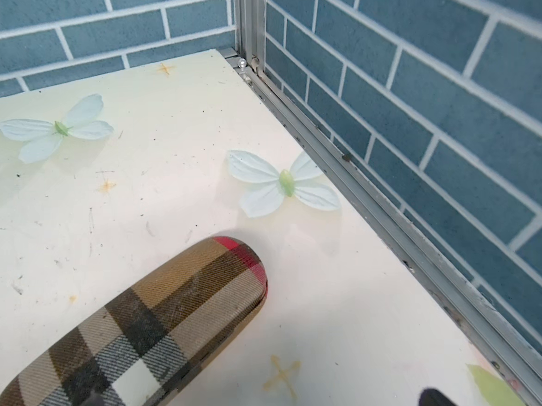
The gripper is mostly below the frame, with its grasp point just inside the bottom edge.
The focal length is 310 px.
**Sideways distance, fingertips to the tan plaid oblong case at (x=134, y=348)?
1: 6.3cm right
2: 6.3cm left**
2

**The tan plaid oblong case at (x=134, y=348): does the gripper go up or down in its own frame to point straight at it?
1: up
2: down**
2

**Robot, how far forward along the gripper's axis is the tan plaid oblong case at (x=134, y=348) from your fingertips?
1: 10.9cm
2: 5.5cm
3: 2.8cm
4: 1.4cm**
2

